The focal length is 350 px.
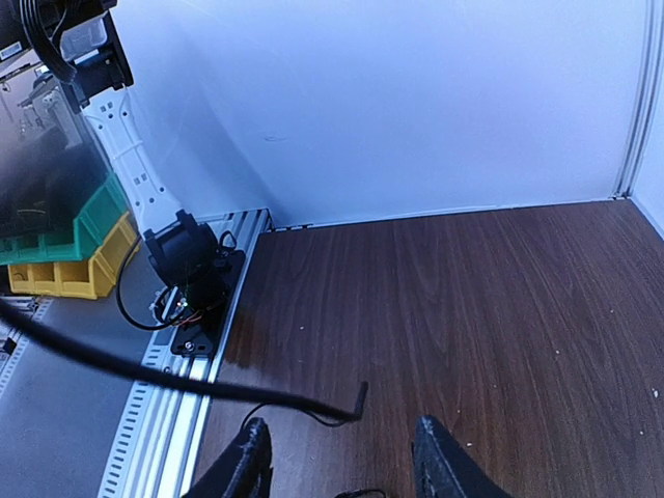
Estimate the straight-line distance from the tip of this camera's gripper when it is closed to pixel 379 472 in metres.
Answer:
0.260

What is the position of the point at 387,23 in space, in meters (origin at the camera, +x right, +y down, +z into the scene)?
(0.071, -0.313, 0.422)

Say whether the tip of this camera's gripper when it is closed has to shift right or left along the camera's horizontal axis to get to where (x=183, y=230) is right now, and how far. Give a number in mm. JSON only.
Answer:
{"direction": "left", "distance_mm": 185}

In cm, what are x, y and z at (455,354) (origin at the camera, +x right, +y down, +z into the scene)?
(13.5, 12.2, 37.4)

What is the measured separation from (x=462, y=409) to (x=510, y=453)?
0.072 meters

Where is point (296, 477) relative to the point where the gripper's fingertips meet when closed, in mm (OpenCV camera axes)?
(-42, 176, 206)

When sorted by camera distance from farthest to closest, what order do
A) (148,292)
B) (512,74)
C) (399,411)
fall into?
(148,292) > (512,74) > (399,411)

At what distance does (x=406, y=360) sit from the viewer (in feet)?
1.248

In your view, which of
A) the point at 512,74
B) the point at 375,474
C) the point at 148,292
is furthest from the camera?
the point at 148,292

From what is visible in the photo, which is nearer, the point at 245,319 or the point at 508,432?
the point at 508,432

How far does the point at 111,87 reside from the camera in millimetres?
332

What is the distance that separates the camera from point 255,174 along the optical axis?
606mm

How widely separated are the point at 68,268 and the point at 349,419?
558mm

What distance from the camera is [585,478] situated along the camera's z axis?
23.0cm

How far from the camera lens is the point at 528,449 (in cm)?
27.2

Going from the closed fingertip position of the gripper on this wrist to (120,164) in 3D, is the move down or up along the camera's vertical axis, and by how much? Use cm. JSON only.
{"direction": "up", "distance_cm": 15.1}

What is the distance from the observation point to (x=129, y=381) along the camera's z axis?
407 mm

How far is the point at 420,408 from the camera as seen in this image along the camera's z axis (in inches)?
13.15

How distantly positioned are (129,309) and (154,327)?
0.395 ft

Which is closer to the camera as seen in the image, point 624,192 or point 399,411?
point 399,411

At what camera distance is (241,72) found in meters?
0.483

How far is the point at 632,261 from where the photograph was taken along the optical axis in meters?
0.403

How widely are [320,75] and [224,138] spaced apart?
196mm

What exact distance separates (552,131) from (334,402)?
21.34 inches

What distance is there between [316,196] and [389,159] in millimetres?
148

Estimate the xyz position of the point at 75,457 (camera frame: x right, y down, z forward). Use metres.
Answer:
(-0.347, 0.279, 0.318)

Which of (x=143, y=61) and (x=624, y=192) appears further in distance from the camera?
(x=624, y=192)
